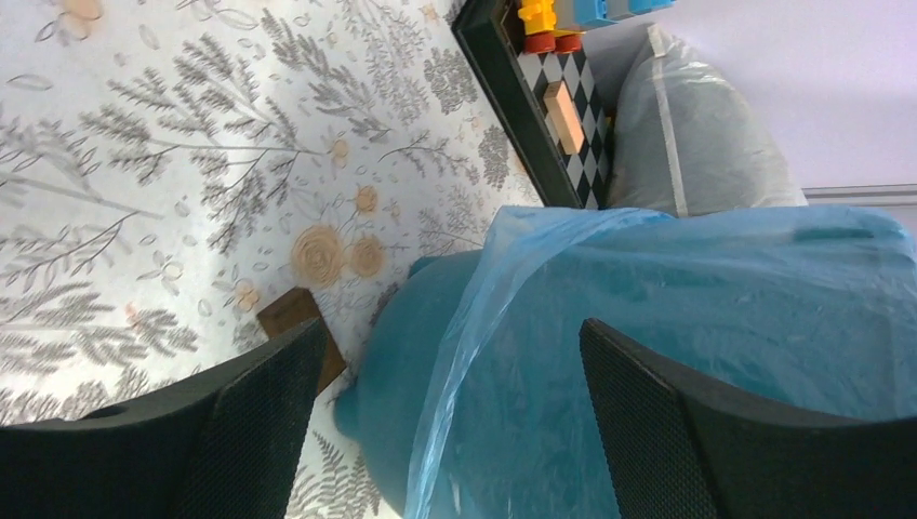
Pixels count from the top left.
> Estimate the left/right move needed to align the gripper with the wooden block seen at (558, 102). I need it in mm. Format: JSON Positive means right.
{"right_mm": 96}
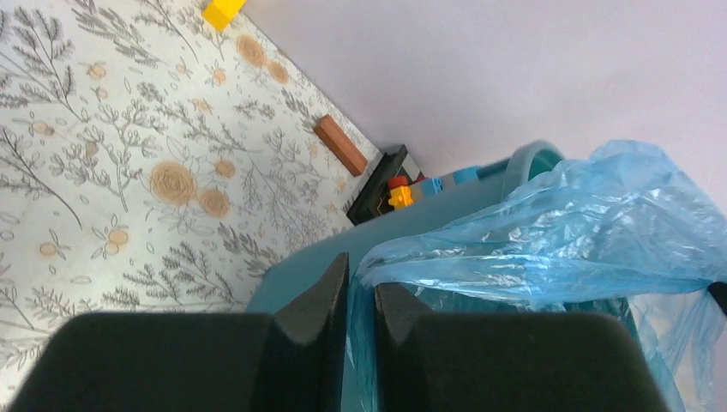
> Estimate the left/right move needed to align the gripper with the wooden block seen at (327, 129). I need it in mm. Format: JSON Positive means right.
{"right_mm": -48}
